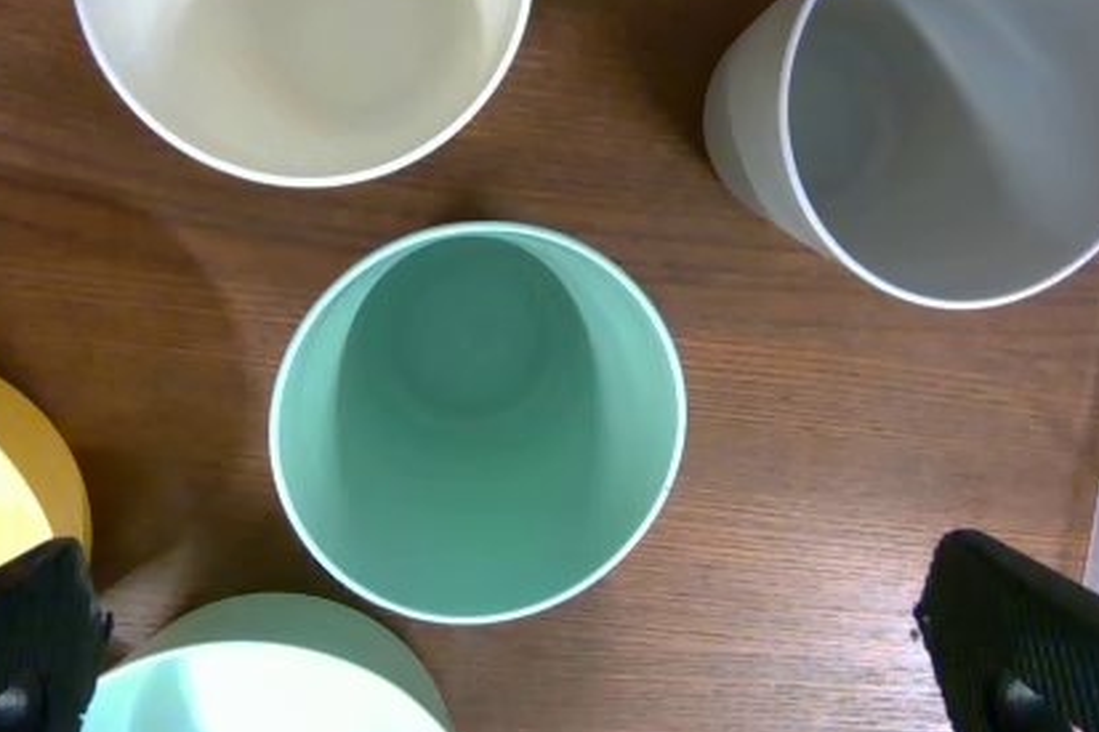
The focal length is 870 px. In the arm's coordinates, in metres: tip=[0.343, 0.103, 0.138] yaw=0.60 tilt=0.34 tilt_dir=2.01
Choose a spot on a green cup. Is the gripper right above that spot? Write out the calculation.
Green cup: pixel (480, 397)
Where the gripper would land: (487, 336)
Error right in the picture ≈ -0.002 m
Error up in the picture ≈ -0.017 m
Picture right, in the arm's axes = (cos(yaw), sin(yaw)) = (cos(0.60), sin(0.60)) = (0.825, 0.565)
Picture up, in the arm's axes = (-sin(yaw), cos(yaw)) = (-0.565, 0.825)
Move = error right × picture right + error up × picture up = -0.002 × (0.825, 0.565) + (-0.017) × (-0.565, 0.825) = (0.008, -0.015) m
Target = tip + move = (0.343, 0.103) + (0.008, -0.015) = (0.351, 0.088) m
Distance to move = √(0.008² + (-0.015)²) = 0.017 m
Lined up (within 0.02 m)? 0.017 < 0.02, so yes
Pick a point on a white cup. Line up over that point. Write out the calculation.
White cup: pixel (940, 91)
Where the gripper would land: (487, 336)
Error right in the picture ≈ 0.115 m
Error up in the picture ≈ 0.068 m
Picture right, in the arm's axes = (cos(yaw), sin(yaw)) = (cos(0.60), sin(0.60)) = (0.825, 0.565)
Picture up, in the arm's axes = (-sin(yaw), cos(yaw)) = (-0.565, 0.825)
Move = error right × picture right + error up × picture up = 0.115 × (0.825, 0.565) + 0.068 × (-0.565, 0.825) = (0.056, 0.121) m
Target = tip + move = (0.343, 0.103) + (0.056, 0.121) = (0.399, 0.224) m
Distance to move = √(0.056² + 0.121²) = 0.133 m
Lined up before moving (within 0.02 m)? 0.133 ≥ 0.02, so no
